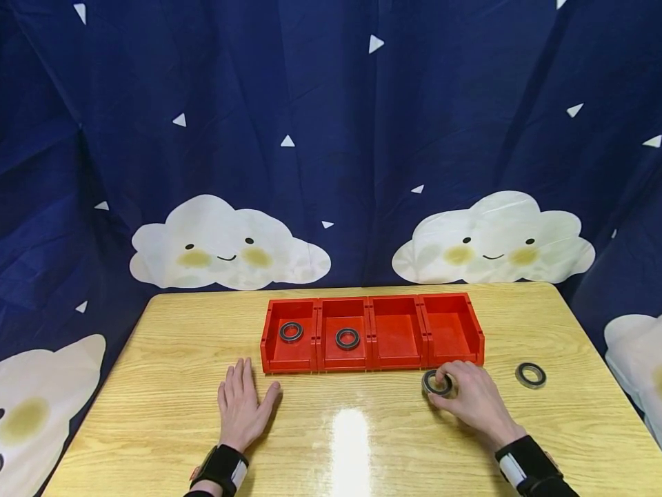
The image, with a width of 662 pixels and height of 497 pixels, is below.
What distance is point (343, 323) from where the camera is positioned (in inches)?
28.30

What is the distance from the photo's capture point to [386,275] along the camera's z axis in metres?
0.780

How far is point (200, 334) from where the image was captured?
74.6 centimetres

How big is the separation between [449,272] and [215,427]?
23.35 inches

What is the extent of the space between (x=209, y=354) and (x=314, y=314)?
0.245 meters

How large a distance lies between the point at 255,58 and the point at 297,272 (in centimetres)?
47.9

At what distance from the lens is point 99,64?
45.5 centimetres

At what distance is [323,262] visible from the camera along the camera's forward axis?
756 mm

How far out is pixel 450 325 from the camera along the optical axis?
2.336 feet

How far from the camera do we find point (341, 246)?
71.8 cm

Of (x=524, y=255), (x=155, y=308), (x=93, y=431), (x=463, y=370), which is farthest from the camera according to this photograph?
(x=155, y=308)

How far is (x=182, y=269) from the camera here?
78.8 cm

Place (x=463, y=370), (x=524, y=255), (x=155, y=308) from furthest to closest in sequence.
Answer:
1. (x=155, y=308)
2. (x=524, y=255)
3. (x=463, y=370)

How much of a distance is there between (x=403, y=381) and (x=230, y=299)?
45.5 centimetres

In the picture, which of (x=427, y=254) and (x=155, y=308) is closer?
(x=427, y=254)

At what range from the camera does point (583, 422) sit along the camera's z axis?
0.554 meters

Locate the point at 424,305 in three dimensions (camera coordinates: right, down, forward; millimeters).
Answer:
(194, 130, 672)

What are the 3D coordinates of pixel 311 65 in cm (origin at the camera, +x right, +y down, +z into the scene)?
(-2.8, -28.8, 47.0)

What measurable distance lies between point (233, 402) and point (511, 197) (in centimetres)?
65.6

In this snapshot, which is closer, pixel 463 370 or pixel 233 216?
pixel 463 370

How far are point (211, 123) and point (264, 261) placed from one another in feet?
1.146

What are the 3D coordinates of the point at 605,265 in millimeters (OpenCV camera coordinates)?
(546, 38, 632)

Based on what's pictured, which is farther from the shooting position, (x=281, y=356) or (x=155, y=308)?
(x=155, y=308)
